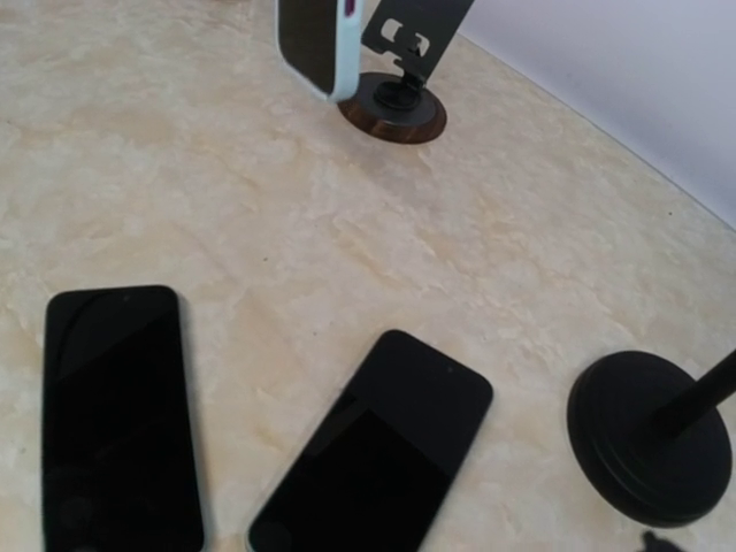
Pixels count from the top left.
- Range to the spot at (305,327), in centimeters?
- 32.5 cm
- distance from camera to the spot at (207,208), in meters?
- 0.364 m
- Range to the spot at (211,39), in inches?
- 19.4 in
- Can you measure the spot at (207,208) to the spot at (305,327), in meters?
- 0.105 m
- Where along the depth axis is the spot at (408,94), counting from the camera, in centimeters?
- 47.5 cm
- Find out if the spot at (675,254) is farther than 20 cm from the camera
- Yes
